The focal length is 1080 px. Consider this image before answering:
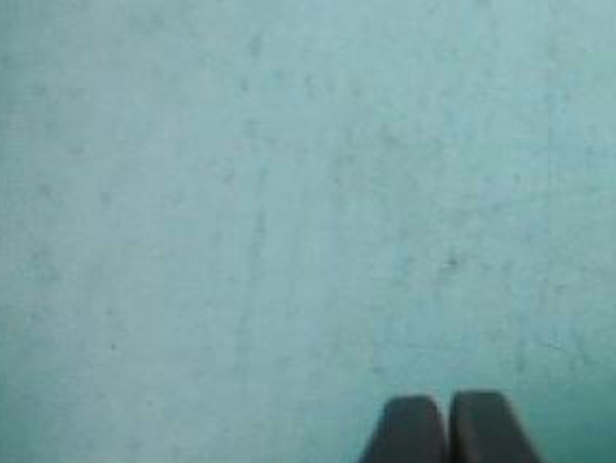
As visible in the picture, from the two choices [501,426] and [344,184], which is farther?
[344,184]

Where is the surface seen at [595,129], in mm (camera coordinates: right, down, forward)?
(87, -31, 319)

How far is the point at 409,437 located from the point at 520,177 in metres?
0.210

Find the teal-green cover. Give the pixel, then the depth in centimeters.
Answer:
[403,51], 29.5 centimeters

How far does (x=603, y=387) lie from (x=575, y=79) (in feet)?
0.302

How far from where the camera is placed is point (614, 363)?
0.307 metres

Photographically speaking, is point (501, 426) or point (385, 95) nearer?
point (501, 426)

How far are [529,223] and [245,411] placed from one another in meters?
0.099

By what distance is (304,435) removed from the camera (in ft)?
0.875

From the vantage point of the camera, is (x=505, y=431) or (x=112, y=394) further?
(x=112, y=394)

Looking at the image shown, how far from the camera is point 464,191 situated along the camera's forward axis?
29.6cm

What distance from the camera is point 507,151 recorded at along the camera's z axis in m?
0.304

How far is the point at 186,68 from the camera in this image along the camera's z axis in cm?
26.9

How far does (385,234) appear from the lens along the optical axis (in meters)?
0.284

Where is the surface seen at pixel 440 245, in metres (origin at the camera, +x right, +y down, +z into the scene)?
(0.036, 0.004, 0.290)

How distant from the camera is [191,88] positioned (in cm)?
26.9

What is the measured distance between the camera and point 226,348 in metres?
0.263

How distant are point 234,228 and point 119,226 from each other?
0.028 m
